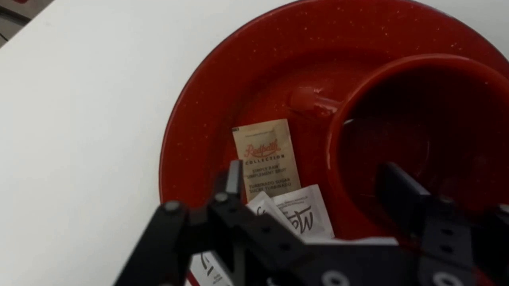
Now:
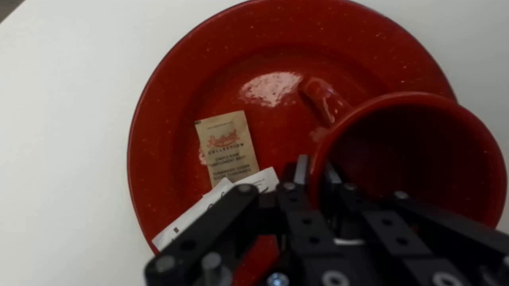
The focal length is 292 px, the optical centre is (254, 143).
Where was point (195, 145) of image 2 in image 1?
[232, 153]
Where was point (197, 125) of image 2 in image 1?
[235, 132]
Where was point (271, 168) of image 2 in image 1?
[316, 185]
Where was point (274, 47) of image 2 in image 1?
[328, 52]
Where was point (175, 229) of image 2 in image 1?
hidden
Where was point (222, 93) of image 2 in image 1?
[265, 99]
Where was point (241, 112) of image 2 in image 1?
[284, 120]
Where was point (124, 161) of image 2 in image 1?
[156, 163]
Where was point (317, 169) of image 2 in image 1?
on the gripper
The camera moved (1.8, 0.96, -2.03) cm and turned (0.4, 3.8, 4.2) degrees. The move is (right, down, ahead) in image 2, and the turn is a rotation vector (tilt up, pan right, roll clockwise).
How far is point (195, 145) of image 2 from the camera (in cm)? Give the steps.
Same point in image 1: (232, 153)
Lens distortion: small
Without the rotation = (232, 153) rotated by (-0.4, -3.8, -4.2) degrees = (213, 157)
Disparity in x = 213 - 195 = 18 px
Pixels from centre = 213 - 254 = -41 px
Depth = (focal length * move right - pixels from centre * move ahead) / disparity = (292 * 1.8 - (-41) * (-2.03)) / 18 = (525.6 - 83.23) / 18 = 442.37 / 18 = 24.6 cm
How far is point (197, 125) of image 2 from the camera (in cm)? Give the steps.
Same point in image 1: (235, 132)
Lens distortion: small
Without the rotation = (235, 132) rotated by (-0.4, -3.8, -4.2) degrees = (215, 136)
Disparity in x = 215 - 197 = 18 px
Pixels from centre = 215 - 254 = -39 px
Depth = (focal length * move right - pixels from centre * move ahead) / disparity = (292 * 1.8 - (-39) * (-2.03)) / 18 = (525.6 - 79.17) / 18 = 446.43 / 18 = 24.8 cm
